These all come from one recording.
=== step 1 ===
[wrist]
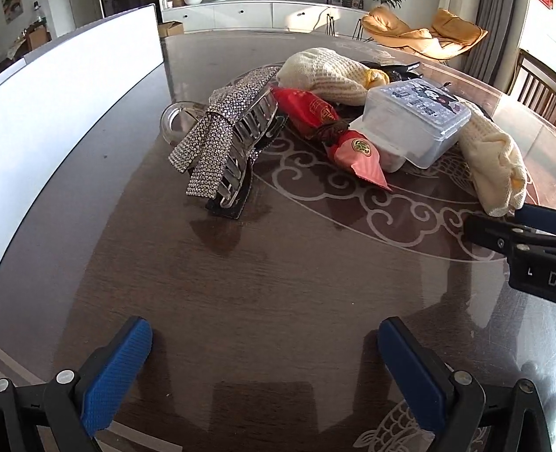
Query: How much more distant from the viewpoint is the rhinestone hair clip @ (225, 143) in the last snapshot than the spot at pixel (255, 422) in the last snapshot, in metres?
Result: 0.043 m
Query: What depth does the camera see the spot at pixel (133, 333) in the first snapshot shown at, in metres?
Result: 0.089 m
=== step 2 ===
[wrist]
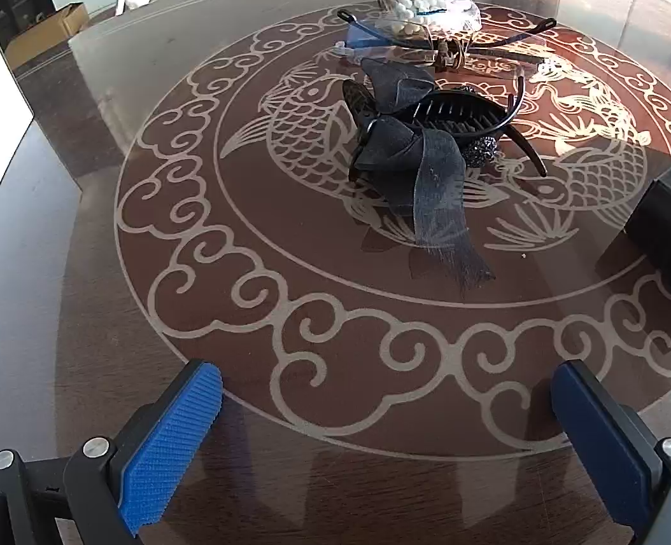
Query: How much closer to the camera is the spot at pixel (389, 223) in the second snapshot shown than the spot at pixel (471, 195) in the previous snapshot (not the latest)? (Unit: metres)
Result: 0.030 m
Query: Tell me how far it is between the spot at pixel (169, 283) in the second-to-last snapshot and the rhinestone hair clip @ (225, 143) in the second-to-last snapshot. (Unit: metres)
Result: 0.076 m
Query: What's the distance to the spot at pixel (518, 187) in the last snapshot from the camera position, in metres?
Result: 0.150 m
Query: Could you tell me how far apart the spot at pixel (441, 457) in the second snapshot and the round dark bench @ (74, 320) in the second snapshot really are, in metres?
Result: 0.148 m
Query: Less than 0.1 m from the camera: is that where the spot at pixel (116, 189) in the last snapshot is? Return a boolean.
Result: false
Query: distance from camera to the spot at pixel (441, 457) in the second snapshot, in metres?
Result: 0.101 m
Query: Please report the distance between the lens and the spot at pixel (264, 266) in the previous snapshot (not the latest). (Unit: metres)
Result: 0.132 m
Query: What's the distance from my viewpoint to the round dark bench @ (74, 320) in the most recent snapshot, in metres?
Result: 0.139 m
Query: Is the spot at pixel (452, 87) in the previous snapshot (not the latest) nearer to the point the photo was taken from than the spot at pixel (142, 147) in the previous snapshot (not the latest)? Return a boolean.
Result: false
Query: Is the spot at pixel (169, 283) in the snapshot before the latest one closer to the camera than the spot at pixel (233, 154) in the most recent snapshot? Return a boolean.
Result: true
